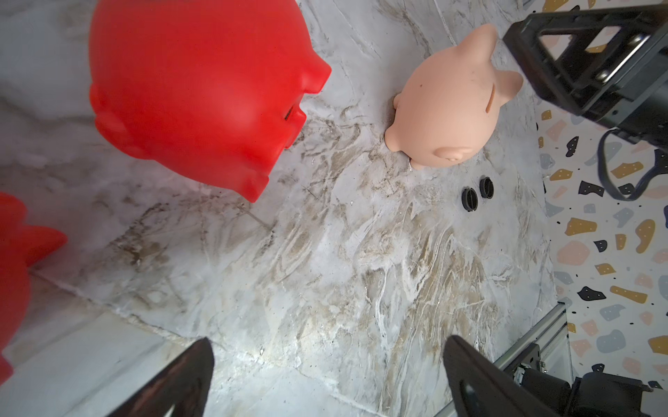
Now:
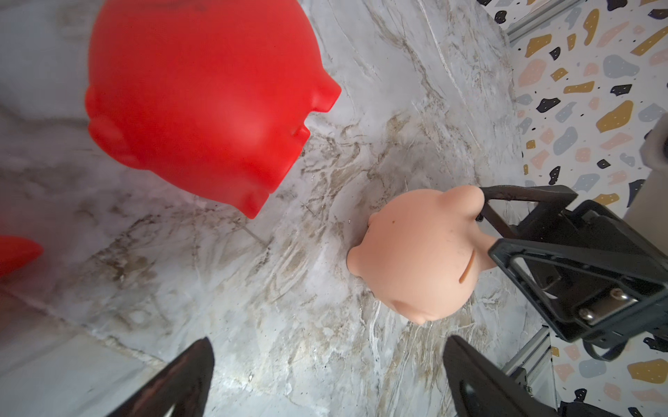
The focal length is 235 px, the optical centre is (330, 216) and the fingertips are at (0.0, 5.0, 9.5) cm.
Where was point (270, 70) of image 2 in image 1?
[257, 54]
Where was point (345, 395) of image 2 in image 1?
[353, 368]
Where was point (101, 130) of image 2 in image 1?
[106, 124]
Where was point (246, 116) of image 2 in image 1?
[237, 102]
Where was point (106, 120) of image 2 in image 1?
[110, 114]
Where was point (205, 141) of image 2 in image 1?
[199, 128]
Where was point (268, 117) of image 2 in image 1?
[258, 102]
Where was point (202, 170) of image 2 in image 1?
[200, 157]
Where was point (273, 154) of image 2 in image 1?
[265, 137]
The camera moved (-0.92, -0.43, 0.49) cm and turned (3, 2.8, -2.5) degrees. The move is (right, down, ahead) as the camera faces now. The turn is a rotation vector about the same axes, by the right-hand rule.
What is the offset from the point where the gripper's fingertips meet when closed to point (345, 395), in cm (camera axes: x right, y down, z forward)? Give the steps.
In image 1: (353, 368)
Lens distortion: small
Without the rotation = (353, 368) rotated by (-3, -2.8, 2.5) degrees = (335, 386)
Shift in x = 335 − 345 = -10 px
Pixels from centre = 335 − 330 = 5 px
Depth = (focal length × move right − pixels from centre × move ahead) ÷ shift = (235 × (-0.92) − 5 × 0.49) ÷ (-10) = (-216.2 − 2.45) ÷ (-10) = -218.65 ÷ (-10) = 21.9 cm
Right of the camera ≈ 1.4 cm
Down from the camera ≈ 15.7 cm
Offset = (right, down, depth) − fingertips = (1.4, 15.7, 21.9) − (0.0, 5.0, 9.5) = (1.4, 10.7, 12.4) cm
Between the fingers? no
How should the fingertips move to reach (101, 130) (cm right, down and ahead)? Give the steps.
In image 1: (106, 124)
Lens distortion: small
Without the rotation = (106, 124) rotated by (-3, -2.8, 2.5) degrees = (92, 124)
Shift in x = 92 − 101 = -9 px, too small to triangulate
Depth ≈ 9.6 cm
Right of the camera ≈ -9.4 cm
Down from the camera ≈ -3.3 cm
Offset = (right, down, depth) − fingertips = (-9.4, -3.3, 9.6) − (0.0, 5.0, 9.5) = (-9.4, -8.3, 0.1) cm
Between the fingers? no
